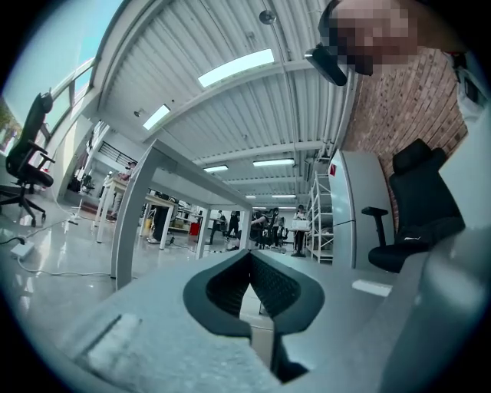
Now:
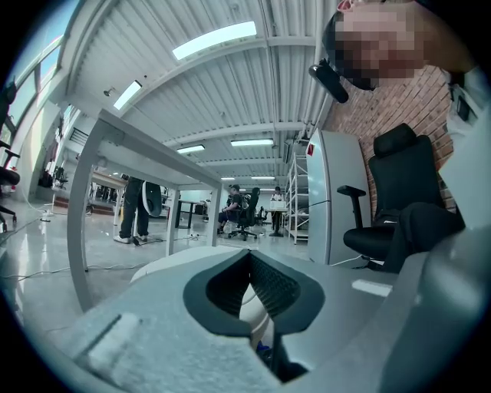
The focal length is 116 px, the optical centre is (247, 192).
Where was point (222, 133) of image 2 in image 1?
[244, 155]
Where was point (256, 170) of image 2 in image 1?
[277, 188]
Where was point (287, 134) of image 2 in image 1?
[307, 153]
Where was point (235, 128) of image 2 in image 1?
[257, 149]
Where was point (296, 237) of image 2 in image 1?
[320, 258]
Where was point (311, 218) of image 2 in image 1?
[336, 238]
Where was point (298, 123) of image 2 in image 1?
[317, 142]
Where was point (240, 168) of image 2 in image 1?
[261, 186]
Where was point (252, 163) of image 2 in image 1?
[273, 182]
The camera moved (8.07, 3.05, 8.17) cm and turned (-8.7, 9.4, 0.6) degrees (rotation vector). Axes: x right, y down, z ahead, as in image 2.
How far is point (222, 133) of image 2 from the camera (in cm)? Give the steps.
In image 1: (244, 155)
Lens distortion: small
Without the rotation = (244, 155) rotated by (8.7, -9.4, -0.6) degrees = (223, 134)
Disparity in x = 223 − 222 = 1 px, too small to triangulate
Depth by eye ≈ 305.7 cm
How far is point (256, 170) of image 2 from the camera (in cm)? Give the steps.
In image 1: (277, 188)
Lens distortion: small
Without the rotation = (277, 188) rotated by (8.7, -9.4, -0.6) degrees = (258, 170)
Disparity in x = 258 − 256 = 2 px, too small to triangulate
Depth by eye ≈ 471.6 cm
